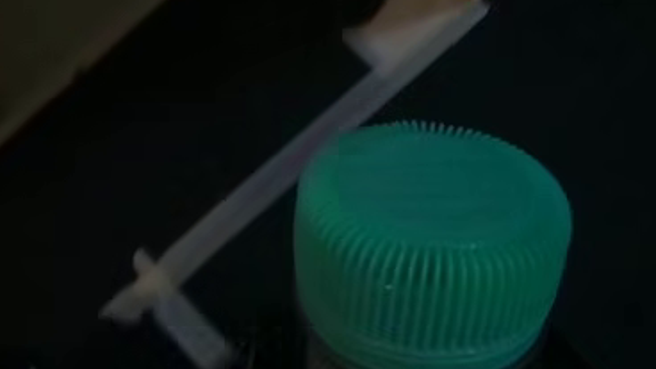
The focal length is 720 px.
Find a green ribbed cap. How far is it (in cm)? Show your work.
Location: (432, 227)
Edges: (294, 235), (558, 279)
Size in pixels = sqrt((558 - 294)**2 + (279 - 235)**2) = 268 px
Physical size ~ 2.6 cm
Distance from the camera = focal length * physical size / size in pixels = 720 * 2.6 / 268 = 7.0 cm
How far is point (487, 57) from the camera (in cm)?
67.4
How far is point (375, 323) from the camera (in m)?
0.07
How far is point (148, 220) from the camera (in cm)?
64.9
